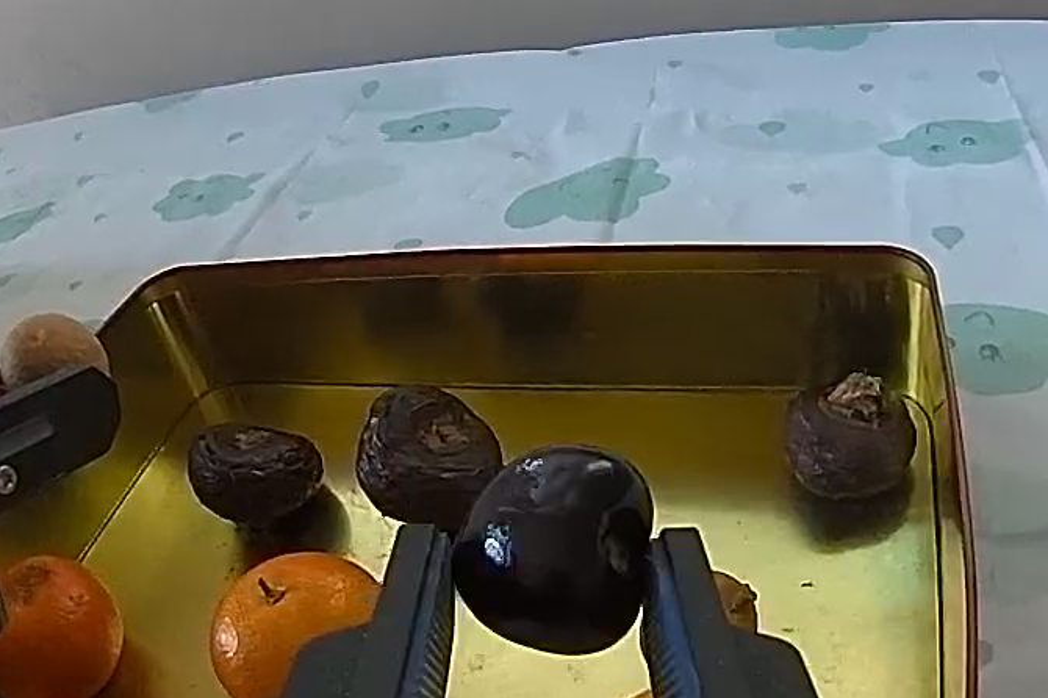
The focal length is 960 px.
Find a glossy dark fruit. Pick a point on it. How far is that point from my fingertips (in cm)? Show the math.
Where the fingertips would meet: pixel (552, 578), depth ≈ 12.9 cm
Glossy dark fruit: pixel (557, 548), depth ≈ 11.6 cm
Ahead = object depth - fingertip depth = 11.6 - 12.9 = -1.3 cm
Right of the fingertips ≈ 0.1 cm
Down from the fingertips ≈ -0.8 cm
Total distance = sqrt(ahead^2 + right^2 + down^2) = sqrt((-1.3)^2 + 0.1^2 + (-0.8)^2) = 1.5 cm
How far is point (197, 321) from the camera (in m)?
0.303
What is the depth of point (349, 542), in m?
0.252
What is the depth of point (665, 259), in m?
0.250
